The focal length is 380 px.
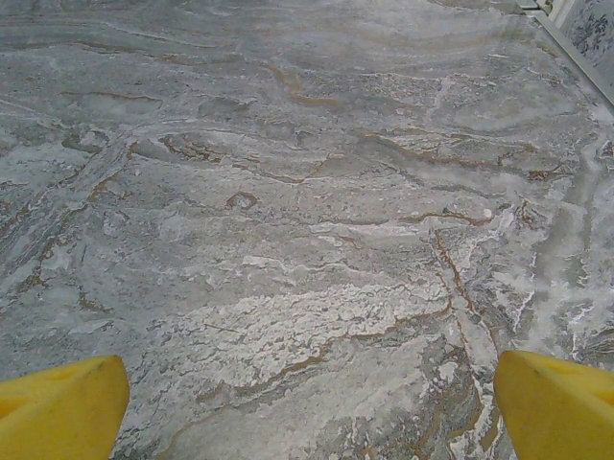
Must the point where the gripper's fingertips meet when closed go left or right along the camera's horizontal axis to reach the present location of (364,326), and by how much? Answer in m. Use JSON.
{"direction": "right", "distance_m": 0.022}

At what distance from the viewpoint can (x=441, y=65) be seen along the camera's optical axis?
0.269 m

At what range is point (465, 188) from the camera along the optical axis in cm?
19.9

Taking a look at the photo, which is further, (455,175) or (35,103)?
(35,103)

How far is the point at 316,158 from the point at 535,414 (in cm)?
15.9

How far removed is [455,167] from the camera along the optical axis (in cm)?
20.8

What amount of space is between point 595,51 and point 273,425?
436 mm

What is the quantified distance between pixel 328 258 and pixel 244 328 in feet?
0.160

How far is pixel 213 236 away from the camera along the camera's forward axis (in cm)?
17.8

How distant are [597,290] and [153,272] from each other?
0.646 feet

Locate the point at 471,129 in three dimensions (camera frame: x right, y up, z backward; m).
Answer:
(0.100, 0.062, -0.228)

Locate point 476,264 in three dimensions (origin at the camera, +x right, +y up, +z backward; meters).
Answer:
(0.077, -0.015, -0.171)

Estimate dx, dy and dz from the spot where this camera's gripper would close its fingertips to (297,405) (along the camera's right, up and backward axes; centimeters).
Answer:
(-0.5, -2.8, -4.2)

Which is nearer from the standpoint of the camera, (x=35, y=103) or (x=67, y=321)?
(x=67, y=321)

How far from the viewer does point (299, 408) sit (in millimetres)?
134

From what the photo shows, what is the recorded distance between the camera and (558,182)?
0.203 metres

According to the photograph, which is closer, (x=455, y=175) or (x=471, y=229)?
(x=471, y=229)

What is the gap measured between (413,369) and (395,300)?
0.029 m

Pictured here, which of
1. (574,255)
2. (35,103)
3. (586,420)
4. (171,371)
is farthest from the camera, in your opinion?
(35,103)

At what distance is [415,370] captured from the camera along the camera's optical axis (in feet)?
0.470

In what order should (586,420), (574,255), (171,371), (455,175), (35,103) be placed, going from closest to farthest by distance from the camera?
(586,420), (171,371), (574,255), (455,175), (35,103)

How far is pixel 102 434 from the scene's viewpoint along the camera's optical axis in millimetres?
84

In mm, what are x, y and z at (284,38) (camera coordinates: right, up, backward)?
(-18, 147, -286)

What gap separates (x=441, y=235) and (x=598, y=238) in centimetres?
7.8

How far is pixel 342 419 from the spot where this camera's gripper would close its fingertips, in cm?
5.2

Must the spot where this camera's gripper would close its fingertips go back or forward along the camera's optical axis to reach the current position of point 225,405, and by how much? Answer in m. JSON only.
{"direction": "forward", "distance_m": 0.041}

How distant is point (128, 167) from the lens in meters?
0.203
